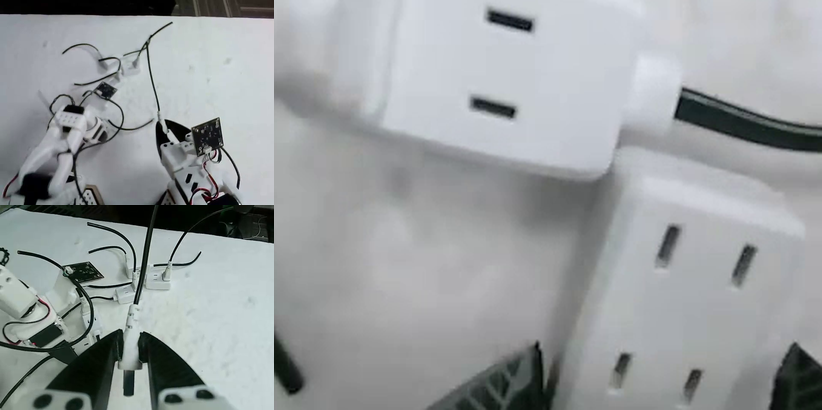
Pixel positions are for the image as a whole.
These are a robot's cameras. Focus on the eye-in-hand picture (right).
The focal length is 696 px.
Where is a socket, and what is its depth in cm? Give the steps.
Position in the image: (683, 286)
Opposite edges: (585, 291), (763, 342)
Size in pixels = √((763 − 585)² + (342 − 291)²) = 185 px
Real size ≈ 2.6 cm
Depth = focal length × real size ÷ size in pixels = 696 × 2.6 ÷ 185 = 9.8 cm
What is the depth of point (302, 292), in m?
0.121
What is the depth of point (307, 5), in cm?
7.3
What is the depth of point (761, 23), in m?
0.103
